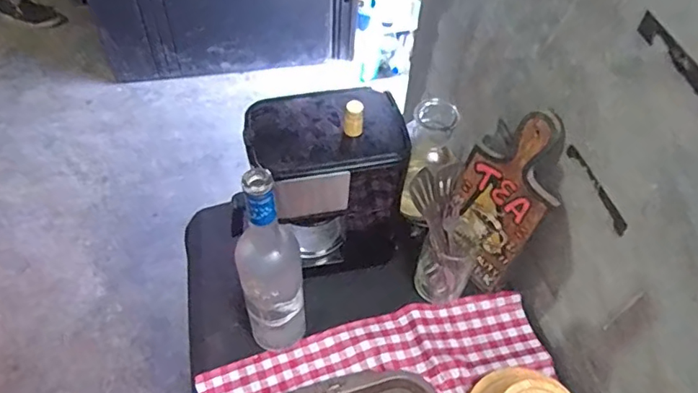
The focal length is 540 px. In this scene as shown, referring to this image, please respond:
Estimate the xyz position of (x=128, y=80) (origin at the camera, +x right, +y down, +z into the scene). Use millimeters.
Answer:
(-916, -481, 2253)

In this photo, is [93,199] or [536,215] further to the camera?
[93,199]

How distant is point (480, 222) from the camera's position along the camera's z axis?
800 millimetres

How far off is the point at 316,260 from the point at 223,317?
0.162 metres

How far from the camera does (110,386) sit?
1429 millimetres

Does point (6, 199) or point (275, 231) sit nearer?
point (275, 231)

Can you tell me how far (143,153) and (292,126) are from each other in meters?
1.459

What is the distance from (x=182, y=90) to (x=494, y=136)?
1666mm

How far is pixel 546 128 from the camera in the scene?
0.686m

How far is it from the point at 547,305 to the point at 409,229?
239 mm

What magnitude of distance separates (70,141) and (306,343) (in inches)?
63.15

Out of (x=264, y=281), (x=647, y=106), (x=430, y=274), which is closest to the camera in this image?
(x=647, y=106)

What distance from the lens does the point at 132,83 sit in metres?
2.173

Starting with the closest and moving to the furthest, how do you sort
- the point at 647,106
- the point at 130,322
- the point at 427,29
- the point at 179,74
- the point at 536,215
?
the point at 647,106
the point at 536,215
the point at 427,29
the point at 130,322
the point at 179,74

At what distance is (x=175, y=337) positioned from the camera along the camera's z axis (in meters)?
1.497

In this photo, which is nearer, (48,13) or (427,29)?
(427,29)

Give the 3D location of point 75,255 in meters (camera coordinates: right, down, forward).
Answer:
(-0.865, 0.186, 1.714)

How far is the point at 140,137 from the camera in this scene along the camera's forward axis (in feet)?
6.640

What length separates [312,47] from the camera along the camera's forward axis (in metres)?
2.371

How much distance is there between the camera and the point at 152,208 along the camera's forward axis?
73.15 inches

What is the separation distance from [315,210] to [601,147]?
0.351m

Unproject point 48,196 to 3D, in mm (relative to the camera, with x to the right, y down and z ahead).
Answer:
(-992, -1, 1790)

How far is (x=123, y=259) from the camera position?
1.661 m
